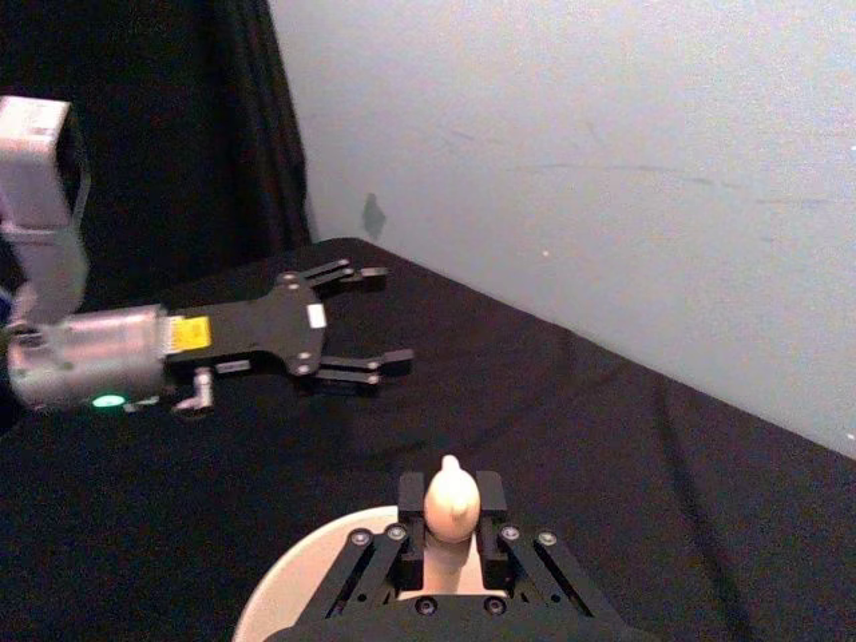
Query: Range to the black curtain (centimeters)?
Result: 82.4 cm
